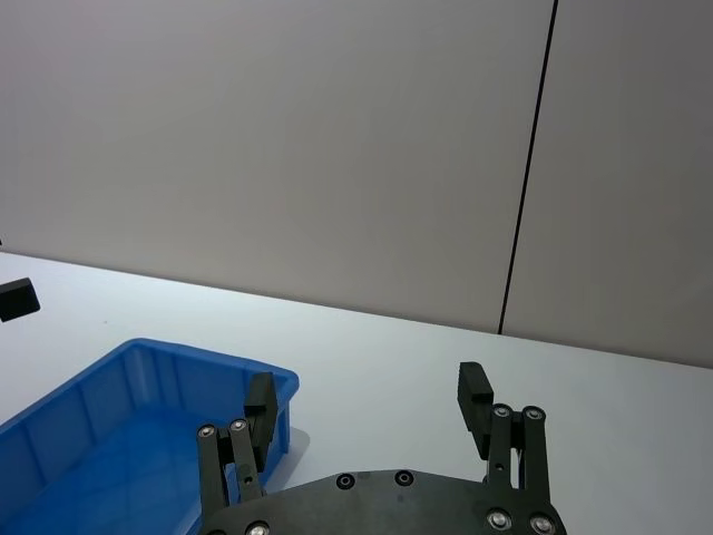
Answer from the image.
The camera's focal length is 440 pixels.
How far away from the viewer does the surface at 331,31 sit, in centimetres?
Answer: 50.2
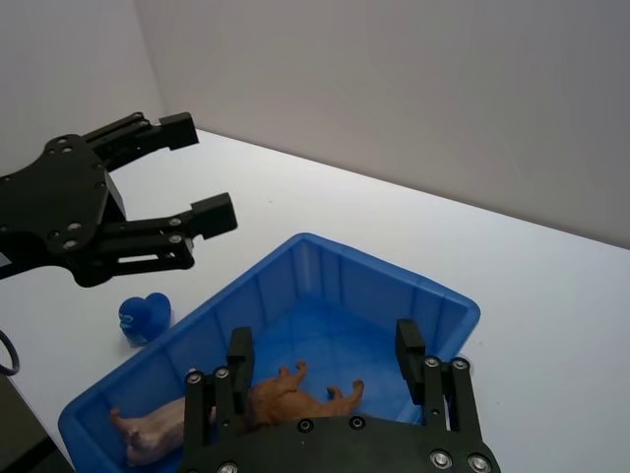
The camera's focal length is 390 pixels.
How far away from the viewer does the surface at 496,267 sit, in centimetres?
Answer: 41.8
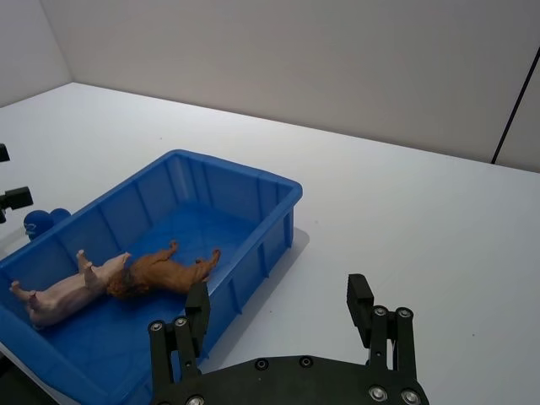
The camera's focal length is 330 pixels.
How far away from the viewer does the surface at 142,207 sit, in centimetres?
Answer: 37.3
